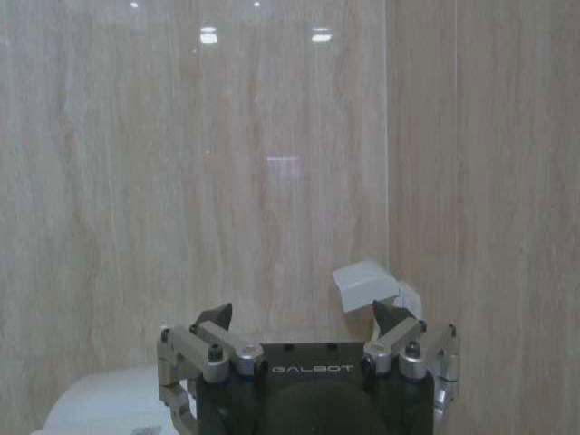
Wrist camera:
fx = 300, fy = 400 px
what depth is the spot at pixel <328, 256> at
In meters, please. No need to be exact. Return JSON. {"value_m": 0.59}
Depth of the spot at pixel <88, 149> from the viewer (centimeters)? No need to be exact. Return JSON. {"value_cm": 55}
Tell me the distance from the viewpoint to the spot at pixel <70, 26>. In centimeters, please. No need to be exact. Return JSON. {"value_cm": 54}
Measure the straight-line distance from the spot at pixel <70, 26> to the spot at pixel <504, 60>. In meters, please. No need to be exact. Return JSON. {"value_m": 0.69}
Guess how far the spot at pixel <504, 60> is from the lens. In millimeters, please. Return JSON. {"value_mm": 318}
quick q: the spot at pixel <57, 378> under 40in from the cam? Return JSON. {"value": true}
